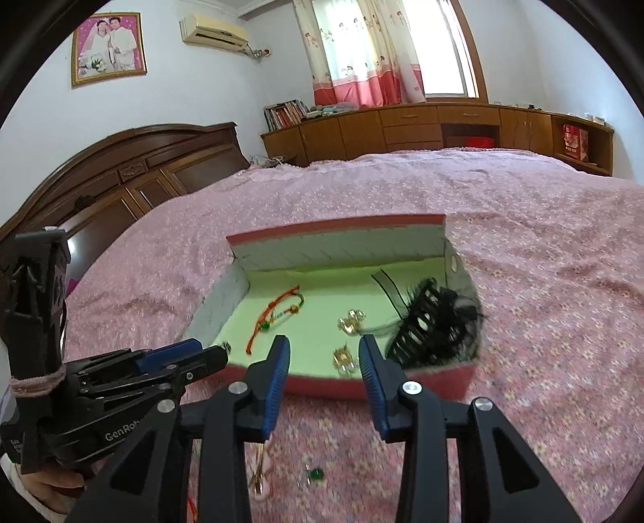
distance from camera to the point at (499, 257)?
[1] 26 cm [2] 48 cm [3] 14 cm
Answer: 1
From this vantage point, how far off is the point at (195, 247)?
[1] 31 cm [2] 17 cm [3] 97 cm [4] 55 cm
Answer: 4
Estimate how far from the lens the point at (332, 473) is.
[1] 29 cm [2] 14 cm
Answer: 2
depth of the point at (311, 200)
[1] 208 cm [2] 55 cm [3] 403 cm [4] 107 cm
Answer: 2
